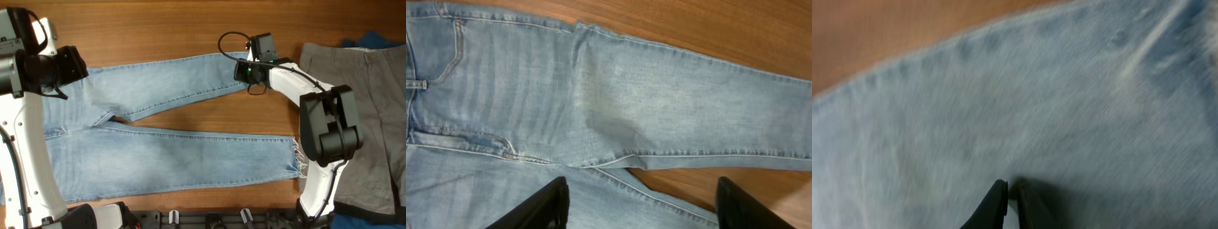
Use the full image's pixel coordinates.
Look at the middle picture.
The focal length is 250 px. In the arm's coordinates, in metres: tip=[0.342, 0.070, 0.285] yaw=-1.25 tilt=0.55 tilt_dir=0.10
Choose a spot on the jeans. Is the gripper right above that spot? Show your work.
Jeans: at (628, 101)
Going straight down, the gripper lands at: (618, 138)
Gap right in the picture ~ 0.014 m
Gap up in the picture ~ 0.059 m
Picture right, in the arm's axes = (cos(yaw), sin(yaw)) = (cos(-1.25), sin(-1.25)) = (0.315, -0.949)
Picture up, in the arm's axes = (-sin(yaw), cos(yaw)) = (0.949, 0.315)
Move = gap right * picture right + gap up * picture up = 0.014 * (0.315, -0.949) + 0.059 * (0.949, 0.315) = (0.060, 0.005) m
Target = tip + move = (0.342, 0.070) + (0.060, 0.005) = (0.402, 0.075) m
Distance to move = sqrt(0.060**2 + 0.005**2) = 0.060 m
Lined up (within 0.02 m)? 0.060 >= 0.02, so no
